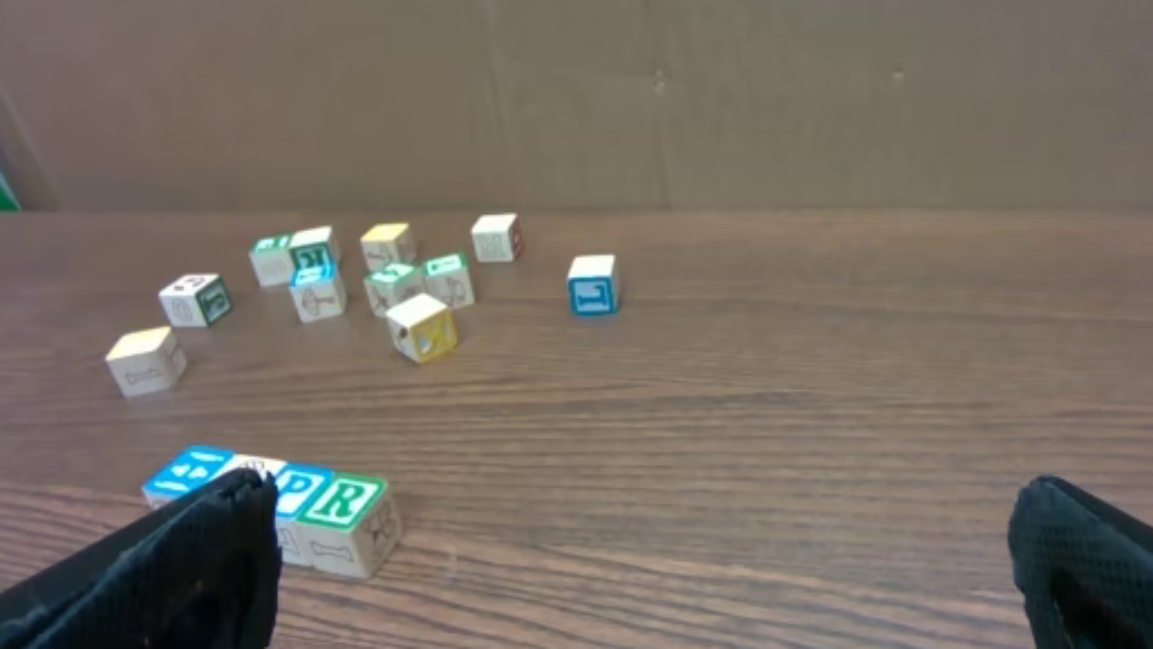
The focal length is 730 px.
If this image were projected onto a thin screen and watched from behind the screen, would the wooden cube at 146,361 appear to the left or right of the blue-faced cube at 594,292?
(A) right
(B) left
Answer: (A) right
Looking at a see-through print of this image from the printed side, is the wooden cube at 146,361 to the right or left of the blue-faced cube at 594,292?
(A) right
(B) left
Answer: (B) left
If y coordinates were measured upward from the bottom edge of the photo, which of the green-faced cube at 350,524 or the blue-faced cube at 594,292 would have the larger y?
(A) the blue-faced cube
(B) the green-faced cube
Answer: (A) the blue-faced cube
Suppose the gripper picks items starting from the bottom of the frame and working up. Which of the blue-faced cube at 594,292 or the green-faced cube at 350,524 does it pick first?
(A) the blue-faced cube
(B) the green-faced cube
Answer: (B) the green-faced cube
